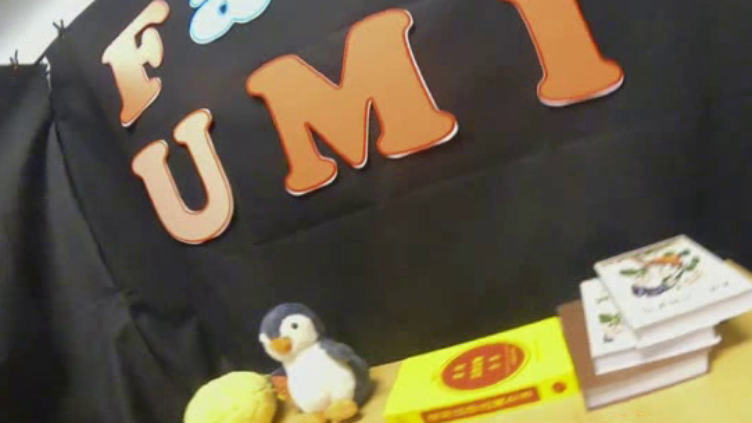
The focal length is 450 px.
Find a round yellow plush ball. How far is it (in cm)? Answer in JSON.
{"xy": [229, 411], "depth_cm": 64.0}
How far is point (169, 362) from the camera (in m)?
1.065
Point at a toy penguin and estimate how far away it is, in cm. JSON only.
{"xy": [322, 366], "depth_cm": 66.6}
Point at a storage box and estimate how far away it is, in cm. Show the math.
Position in the image: (501, 373)
Edge pixels: (387, 401), (569, 354)
Size in pixels = sqrt((569 - 387)^2 + (401 - 354)^2) = 188 px
Physical size ≈ 25.7 cm
Depth = focal length * physical size / size in pixels = 450 * 25.7 / 188 = 61.5 cm
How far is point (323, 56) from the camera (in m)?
0.749
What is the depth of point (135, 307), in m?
1.031
